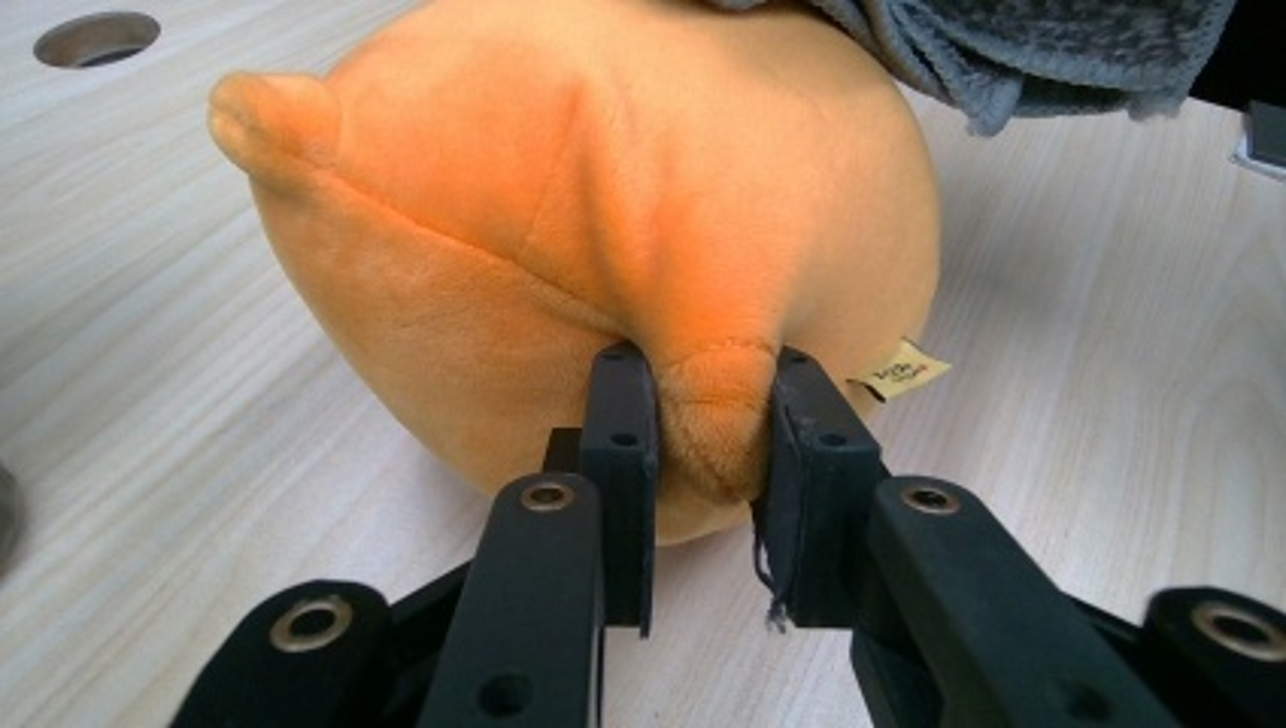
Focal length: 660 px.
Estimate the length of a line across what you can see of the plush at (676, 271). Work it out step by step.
Real size ≈ 10.6 cm
Edge pixels: (286, 271), (935, 271)
Size in the image = 935 − 286 = 649 px
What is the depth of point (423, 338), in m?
0.10
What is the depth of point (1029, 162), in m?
0.26
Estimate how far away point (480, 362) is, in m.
0.10
